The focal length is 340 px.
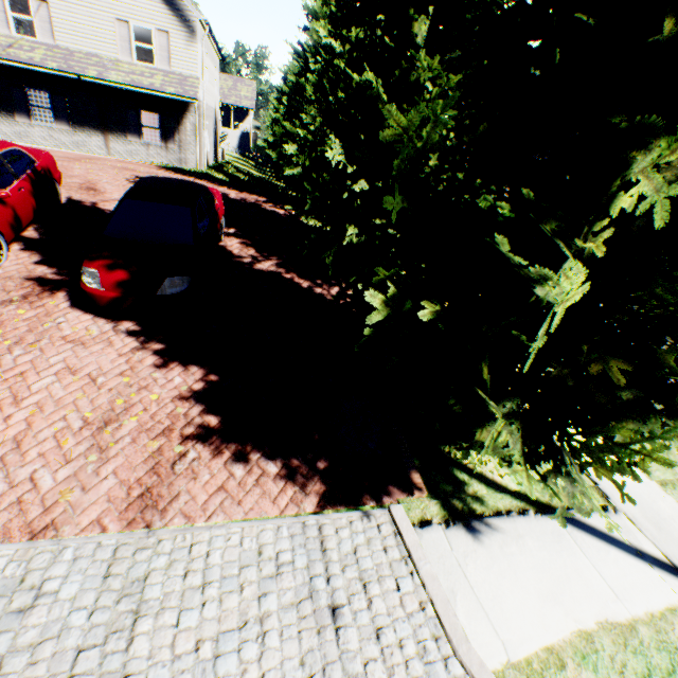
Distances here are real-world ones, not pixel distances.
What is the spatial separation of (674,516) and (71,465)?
8203 millimetres

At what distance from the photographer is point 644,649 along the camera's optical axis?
3.38 m

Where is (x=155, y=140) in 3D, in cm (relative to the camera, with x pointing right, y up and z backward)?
(-1192, 1288, -2198)

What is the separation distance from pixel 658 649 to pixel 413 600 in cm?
248

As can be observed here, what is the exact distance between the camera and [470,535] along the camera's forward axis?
13.6 feet

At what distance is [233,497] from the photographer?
162 inches

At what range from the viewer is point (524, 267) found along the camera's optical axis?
11.7ft

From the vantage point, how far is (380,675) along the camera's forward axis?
2910 mm

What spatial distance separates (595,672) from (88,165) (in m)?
19.2

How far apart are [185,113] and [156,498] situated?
21170 millimetres

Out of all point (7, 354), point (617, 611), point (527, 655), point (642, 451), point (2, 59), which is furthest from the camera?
point (2, 59)

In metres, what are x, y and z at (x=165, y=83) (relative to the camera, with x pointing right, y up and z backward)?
(-8.73, 12.89, -17.08)

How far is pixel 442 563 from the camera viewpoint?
150 inches

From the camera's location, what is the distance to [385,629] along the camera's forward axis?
10.5 ft

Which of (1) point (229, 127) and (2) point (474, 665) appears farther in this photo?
(1) point (229, 127)

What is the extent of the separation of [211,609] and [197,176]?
57.8 ft

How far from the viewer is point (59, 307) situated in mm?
6098

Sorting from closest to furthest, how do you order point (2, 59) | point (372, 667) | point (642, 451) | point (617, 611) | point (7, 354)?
1. point (642, 451)
2. point (372, 667)
3. point (617, 611)
4. point (7, 354)
5. point (2, 59)

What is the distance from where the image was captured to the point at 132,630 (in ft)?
9.55

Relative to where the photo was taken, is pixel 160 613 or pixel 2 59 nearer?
pixel 160 613

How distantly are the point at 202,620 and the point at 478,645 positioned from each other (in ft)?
8.39

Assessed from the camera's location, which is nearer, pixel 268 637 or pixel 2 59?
pixel 268 637

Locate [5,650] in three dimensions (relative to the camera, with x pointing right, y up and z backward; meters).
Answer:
(-2.64, -2.47, -2.68)
